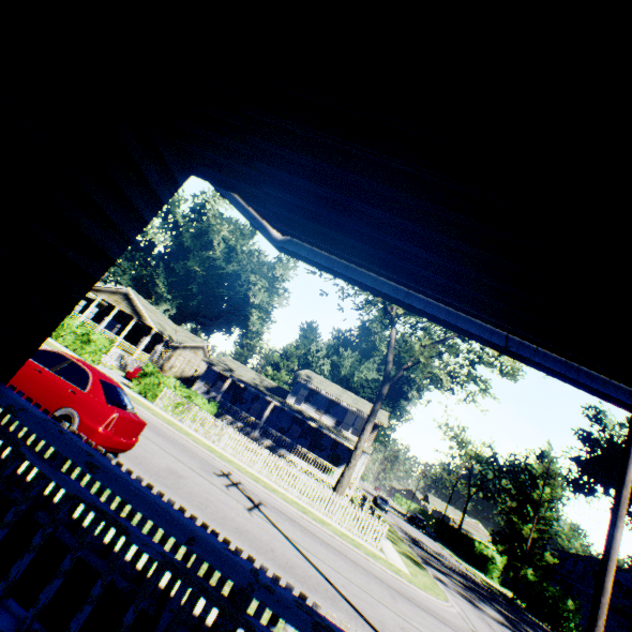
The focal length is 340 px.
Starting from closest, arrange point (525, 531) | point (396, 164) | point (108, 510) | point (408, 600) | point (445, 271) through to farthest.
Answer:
point (396, 164)
point (108, 510)
point (445, 271)
point (408, 600)
point (525, 531)

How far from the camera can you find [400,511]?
73.0 m

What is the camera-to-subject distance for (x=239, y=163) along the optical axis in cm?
289

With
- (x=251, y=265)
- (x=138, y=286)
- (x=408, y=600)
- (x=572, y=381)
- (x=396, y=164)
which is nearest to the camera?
(x=396, y=164)

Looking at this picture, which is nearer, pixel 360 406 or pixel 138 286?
pixel 360 406

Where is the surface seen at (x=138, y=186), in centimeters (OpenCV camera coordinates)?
(-155, -114, 301)

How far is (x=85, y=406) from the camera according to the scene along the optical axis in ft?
26.7

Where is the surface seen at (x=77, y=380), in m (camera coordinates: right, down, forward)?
(-5.84, 1.57, 8.56)

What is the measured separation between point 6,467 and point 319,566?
10376mm

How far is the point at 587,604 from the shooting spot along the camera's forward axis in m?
48.9

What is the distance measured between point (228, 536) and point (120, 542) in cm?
367

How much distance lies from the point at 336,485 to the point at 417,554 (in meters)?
10.8

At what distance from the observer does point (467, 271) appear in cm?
258

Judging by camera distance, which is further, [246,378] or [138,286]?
[138,286]

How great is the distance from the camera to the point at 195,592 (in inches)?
81.8

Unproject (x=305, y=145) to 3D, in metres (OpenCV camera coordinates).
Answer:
(-0.07, -1.17, 2.31)

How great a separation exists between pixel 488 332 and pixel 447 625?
1404 centimetres

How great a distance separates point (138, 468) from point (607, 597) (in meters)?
10.7

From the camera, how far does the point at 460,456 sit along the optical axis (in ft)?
209

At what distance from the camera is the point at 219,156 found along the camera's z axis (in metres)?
2.97

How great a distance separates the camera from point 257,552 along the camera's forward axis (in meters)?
8.69

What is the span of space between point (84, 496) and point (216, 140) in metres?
2.76

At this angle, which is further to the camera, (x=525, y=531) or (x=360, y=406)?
(x=525, y=531)
